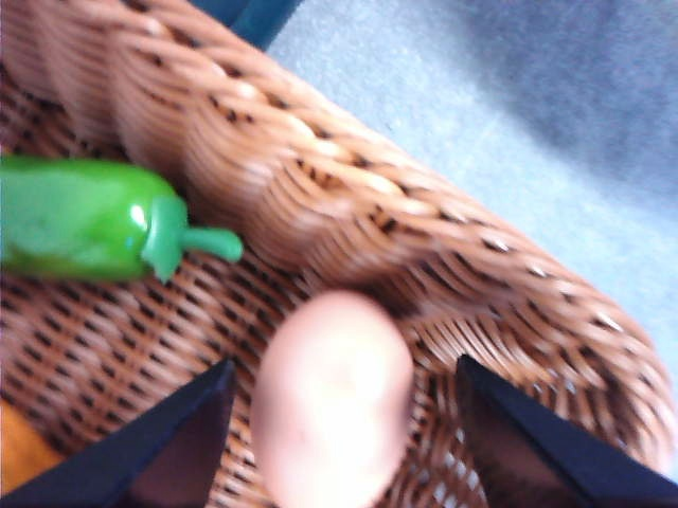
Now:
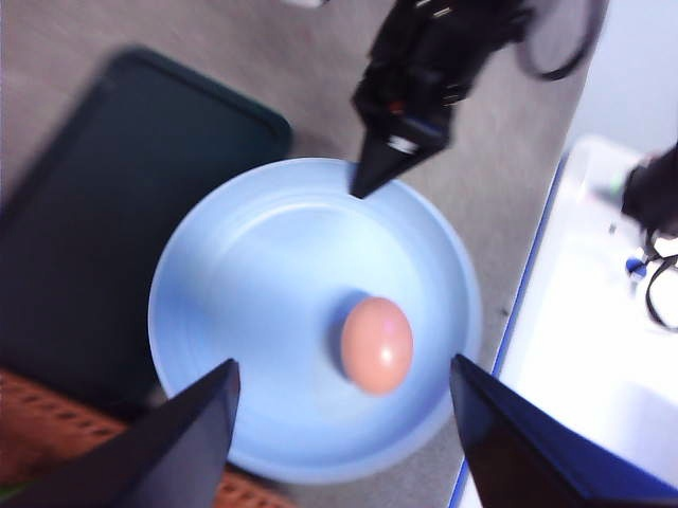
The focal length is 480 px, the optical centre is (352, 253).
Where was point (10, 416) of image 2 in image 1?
out of view
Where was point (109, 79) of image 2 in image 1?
out of view
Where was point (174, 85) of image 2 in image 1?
out of view
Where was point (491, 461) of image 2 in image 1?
on the gripper
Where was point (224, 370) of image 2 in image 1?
on the gripper
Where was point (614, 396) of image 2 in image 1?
out of view
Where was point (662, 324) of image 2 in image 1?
out of view
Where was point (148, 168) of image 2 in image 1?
out of view
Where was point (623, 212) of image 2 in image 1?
out of view
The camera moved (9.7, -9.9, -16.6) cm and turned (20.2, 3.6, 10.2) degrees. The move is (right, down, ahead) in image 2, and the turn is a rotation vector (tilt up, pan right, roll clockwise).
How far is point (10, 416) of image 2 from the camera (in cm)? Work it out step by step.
Match in image 1: out of view, so can't triangulate
Depth by eye ~ 28.1 cm
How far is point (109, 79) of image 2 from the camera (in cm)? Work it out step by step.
Match in image 1: out of view, so can't triangulate
Depth by eye ~ 40.3 cm
